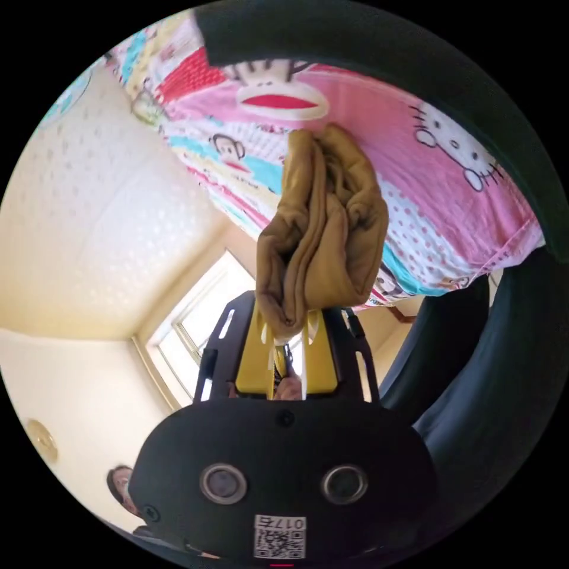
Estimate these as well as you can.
Q1. Distance from camera to the surface at column 166, row 306 minus distance to the surface at column 144, row 211: what is it? [m] Number only.
A1. 0.83

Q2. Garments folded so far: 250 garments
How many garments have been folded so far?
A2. So far, 250 garments have been folded.

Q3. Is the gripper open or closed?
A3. The gripper is closed on a piece of brown fabric.

Q4. How far away does the sheet @ column 415, row 196 sit from the point where this was shot? [m] Number only.
A4. 0.12

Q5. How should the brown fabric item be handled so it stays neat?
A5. Grip it firmly but gently and move it slowly so its folds don't come undone.

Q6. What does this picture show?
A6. A gripper with yellow parts holds a bunched brown cloth item near colorful bedding printed with cartoon characters, with a window and pale walls in the background.

